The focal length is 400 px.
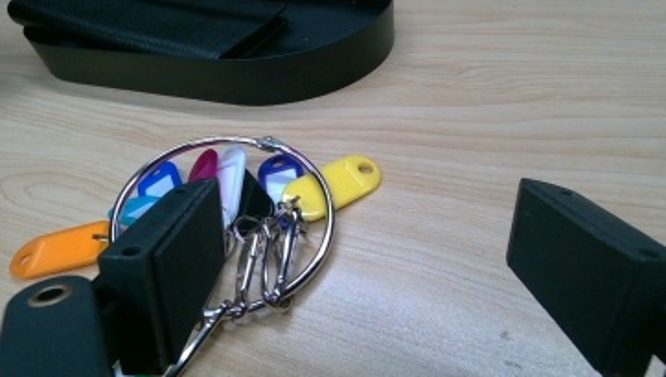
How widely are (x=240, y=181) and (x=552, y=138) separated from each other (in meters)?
0.14

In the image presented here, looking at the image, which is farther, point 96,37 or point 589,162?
point 96,37

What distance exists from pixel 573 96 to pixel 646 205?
0.250 ft

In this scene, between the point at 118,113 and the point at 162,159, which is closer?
the point at 162,159

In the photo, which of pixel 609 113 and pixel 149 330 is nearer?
pixel 149 330

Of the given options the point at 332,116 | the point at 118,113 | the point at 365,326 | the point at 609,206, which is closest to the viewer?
the point at 365,326

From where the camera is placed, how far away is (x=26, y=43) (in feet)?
1.19

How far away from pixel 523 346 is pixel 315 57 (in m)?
0.17

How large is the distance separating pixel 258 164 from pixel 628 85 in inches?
7.72

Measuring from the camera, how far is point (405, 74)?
0.24m

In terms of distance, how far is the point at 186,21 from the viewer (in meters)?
0.28

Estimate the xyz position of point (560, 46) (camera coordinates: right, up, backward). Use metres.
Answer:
(0.139, 0.087, -0.243)

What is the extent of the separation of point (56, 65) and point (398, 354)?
0.31 m

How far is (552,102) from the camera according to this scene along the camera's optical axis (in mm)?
205

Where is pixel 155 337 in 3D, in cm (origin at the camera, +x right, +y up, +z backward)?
(-3.0, -2.5, -6.7)

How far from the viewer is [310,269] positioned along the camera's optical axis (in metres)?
0.15

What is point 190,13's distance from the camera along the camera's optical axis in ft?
0.94

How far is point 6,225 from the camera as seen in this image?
19.2cm

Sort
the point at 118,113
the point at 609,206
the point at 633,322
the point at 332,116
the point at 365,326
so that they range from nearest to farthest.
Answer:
the point at 633,322 → the point at 365,326 → the point at 609,206 → the point at 332,116 → the point at 118,113

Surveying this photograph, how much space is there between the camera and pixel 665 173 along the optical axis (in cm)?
16.2

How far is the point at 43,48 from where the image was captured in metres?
0.28

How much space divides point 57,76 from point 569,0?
0.38m

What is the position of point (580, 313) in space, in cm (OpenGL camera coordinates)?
(4.6, -2.3, -7.4)
